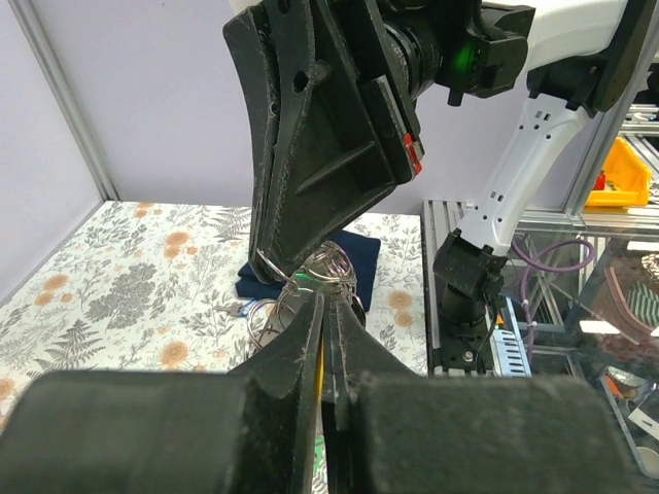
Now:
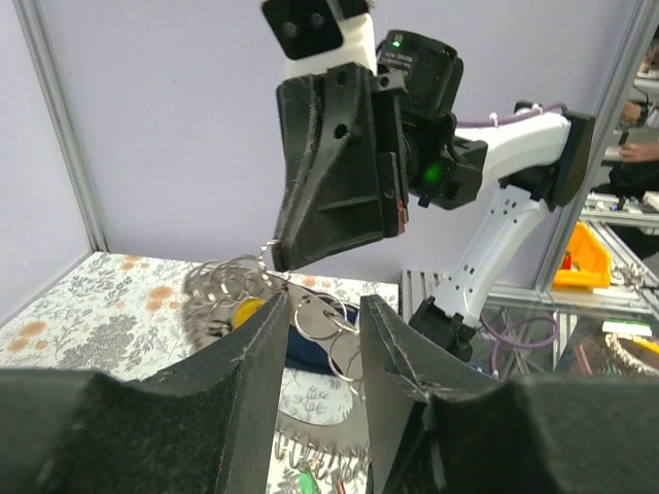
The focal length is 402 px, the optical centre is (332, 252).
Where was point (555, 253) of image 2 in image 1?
[589, 173]
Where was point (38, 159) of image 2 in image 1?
[31, 105]
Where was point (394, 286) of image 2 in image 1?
[416, 218]
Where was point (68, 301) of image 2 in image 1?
[86, 252]
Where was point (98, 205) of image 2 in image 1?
[102, 152]
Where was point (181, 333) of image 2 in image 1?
[202, 279]
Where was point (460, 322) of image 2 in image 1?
[490, 254]
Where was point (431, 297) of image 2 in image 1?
[458, 230]
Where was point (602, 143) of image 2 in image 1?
[657, 35]
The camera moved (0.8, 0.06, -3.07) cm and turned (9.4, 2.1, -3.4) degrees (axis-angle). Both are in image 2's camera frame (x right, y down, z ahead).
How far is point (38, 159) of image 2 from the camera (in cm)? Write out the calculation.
In image 1: (31, 105)
Lens distortion: small
Corrected for the turn = (31, 105) rotated by (-9.4, -2.1, 3.4) degrees = (30, 156)
Parallax in x = 30 − 38 = -8 px, too small to triangulate
Estimated depth ≈ 78.1 cm
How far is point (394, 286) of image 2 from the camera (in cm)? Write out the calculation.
In image 1: (416, 218)
Lens distortion: small
Corrected for the turn = (416, 218) rotated by (-9.4, -2.1, 3.4) degrees = (401, 289)
Parallax in x = 401 − 394 = 7 px, too small to triangulate
Estimated depth ≈ 85.3 cm
